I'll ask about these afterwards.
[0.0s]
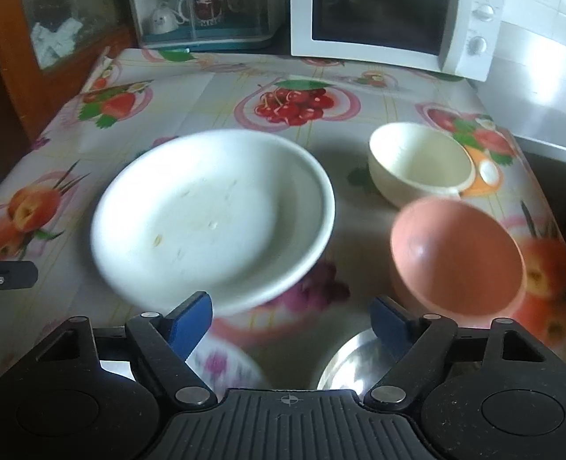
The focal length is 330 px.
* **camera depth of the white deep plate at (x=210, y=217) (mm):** 323
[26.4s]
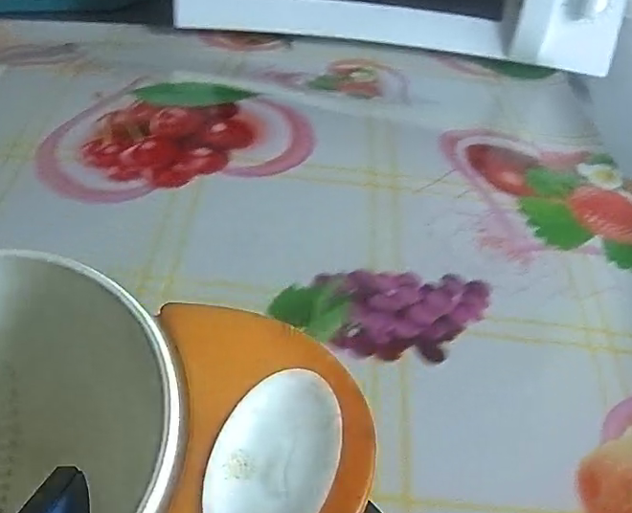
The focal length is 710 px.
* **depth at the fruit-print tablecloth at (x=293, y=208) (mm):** 426
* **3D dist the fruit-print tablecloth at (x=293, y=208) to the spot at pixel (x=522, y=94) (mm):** 300
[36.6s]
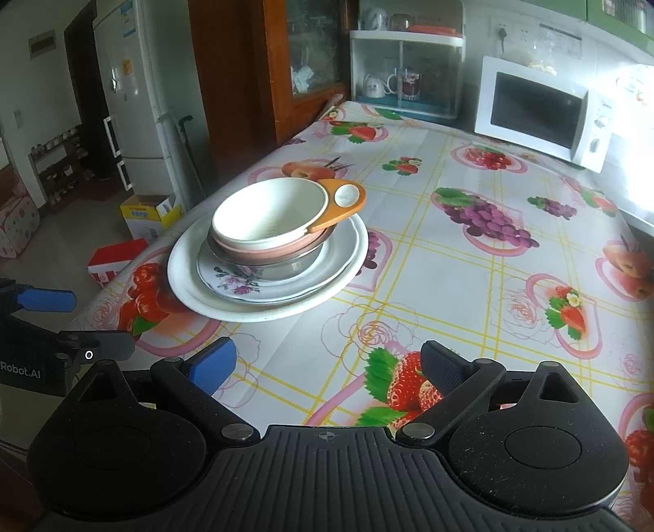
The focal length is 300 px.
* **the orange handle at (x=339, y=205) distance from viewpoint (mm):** 267
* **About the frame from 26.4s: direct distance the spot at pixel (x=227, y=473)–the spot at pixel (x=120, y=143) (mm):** 388
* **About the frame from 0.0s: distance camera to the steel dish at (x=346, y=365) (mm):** 189
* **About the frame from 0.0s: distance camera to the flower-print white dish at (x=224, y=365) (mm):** 213
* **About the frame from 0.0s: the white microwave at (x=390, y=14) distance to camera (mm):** 508
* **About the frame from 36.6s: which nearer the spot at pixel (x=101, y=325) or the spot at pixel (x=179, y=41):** spot at pixel (x=101, y=325)
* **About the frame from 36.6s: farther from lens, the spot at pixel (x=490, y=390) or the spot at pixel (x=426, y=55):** spot at pixel (x=426, y=55)
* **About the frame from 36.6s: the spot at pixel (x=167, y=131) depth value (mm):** 1092
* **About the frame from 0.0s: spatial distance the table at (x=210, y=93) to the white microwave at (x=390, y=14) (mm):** 373
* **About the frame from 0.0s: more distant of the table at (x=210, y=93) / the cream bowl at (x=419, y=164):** table
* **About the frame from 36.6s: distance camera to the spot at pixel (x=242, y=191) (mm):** 312
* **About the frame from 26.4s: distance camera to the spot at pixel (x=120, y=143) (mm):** 463
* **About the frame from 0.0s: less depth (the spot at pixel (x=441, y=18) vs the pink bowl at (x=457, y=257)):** pink bowl at (x=457, y=257)
